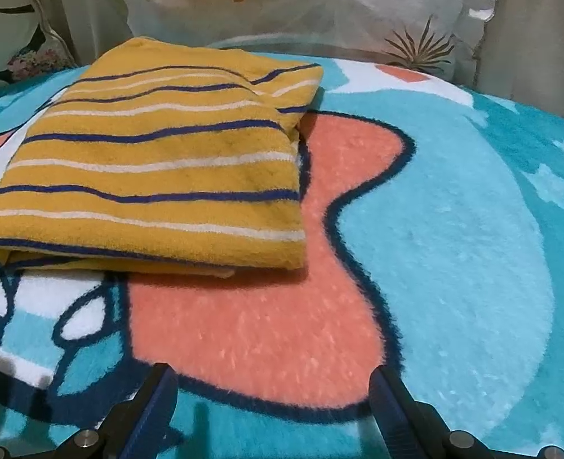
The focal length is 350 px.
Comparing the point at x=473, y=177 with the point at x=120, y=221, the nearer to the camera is the point at x=120, y=221.
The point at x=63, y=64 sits 44.4 cm from the camera.
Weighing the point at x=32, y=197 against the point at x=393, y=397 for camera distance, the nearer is the point at x=393, y=397.
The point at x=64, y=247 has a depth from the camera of 16.7 cm.
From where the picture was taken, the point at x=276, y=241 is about 17.3 cm away.
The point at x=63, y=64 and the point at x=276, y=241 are 53.2 cm apart.
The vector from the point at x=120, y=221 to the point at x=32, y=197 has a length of 7.4 cm.
